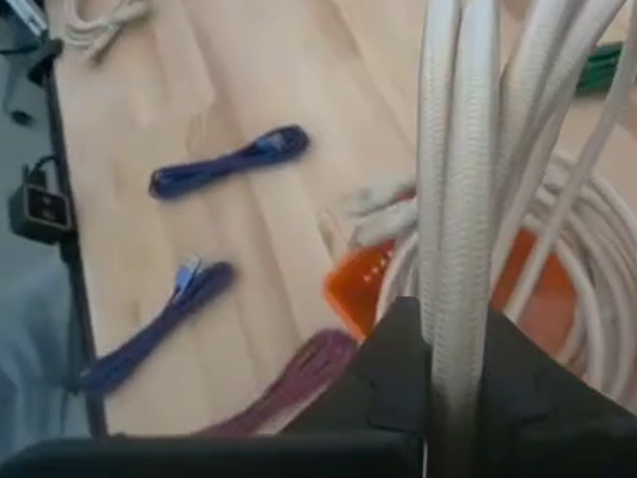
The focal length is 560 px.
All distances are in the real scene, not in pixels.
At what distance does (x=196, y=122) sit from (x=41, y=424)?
586 mm

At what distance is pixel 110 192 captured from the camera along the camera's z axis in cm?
57.6

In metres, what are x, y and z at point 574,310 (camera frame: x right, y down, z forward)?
(0.144, 0.041, 0.299)

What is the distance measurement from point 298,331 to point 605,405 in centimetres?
35.7

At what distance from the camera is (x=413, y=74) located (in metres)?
0.425

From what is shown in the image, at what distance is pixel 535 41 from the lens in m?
0.088

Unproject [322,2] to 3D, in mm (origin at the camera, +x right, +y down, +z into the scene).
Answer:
(5, -214, 499)

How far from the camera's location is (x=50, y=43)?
714 mm

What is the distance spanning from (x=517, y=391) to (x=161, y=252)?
0.475m

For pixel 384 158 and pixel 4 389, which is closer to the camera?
pixel 384 158

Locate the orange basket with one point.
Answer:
[362, 281]

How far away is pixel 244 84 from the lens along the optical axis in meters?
0.522

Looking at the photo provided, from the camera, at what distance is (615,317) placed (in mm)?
288

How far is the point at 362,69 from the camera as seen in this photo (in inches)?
17.84

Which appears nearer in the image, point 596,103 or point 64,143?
point 596,103

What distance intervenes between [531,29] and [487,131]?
0.95 inches

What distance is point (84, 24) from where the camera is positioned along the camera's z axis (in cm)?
69.3

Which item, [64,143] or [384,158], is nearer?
[384,158]
